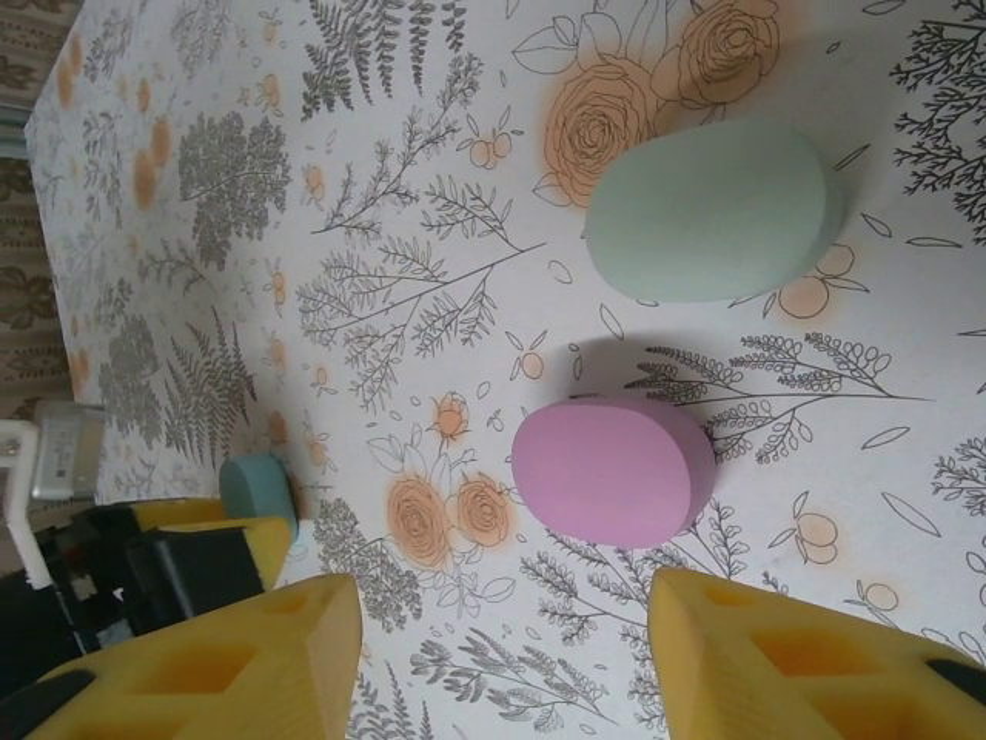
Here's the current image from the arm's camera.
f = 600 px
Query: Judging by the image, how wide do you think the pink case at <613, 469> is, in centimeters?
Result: 4.2 cm
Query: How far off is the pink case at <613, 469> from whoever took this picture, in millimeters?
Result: 164 mm
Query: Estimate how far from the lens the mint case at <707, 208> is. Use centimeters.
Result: 13.9 cm
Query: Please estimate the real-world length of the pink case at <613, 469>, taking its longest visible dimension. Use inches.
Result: 2.3 in
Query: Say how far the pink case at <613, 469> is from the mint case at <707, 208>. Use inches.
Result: 2.8 in
